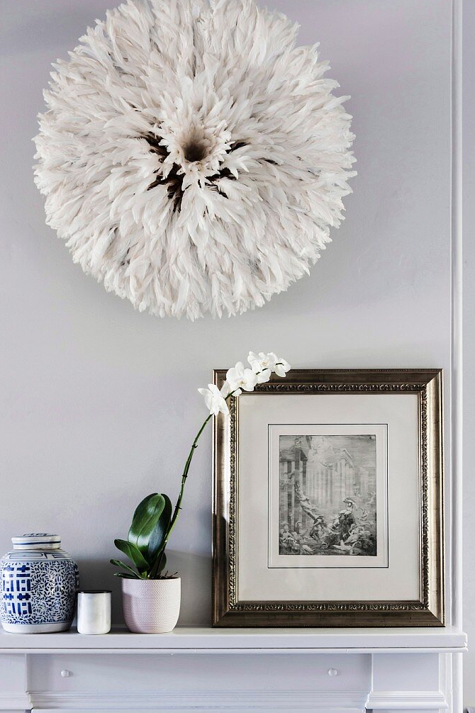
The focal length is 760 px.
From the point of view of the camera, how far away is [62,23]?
1.90 meters

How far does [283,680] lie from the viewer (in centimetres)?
169

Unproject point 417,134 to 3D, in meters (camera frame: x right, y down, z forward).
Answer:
(0.45, -0.56, 1.91)

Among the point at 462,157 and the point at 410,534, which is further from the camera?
the point at 462,157

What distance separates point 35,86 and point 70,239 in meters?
0.45

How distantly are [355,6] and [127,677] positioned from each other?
1695 mm

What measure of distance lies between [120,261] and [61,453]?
48 centimetres

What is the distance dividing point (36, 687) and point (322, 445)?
0.83 m

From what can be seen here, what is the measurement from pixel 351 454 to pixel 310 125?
2.48 feet

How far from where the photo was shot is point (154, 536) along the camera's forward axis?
1681 millimetres

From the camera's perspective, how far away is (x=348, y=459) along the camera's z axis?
1.80 metres

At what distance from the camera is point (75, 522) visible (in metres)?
1.81

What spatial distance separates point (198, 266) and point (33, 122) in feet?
1.91

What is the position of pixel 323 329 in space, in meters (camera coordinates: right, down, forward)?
(0.21, -0.07, 1.86)

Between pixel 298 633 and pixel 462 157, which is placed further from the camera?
pixel 462 157

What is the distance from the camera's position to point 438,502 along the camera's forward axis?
5.87 ft

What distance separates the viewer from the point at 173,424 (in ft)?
6.01

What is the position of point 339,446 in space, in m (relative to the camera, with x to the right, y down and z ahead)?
(0.24, 0.21, 1.80)

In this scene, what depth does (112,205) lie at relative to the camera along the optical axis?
165 cm

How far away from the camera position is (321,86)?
169 cm
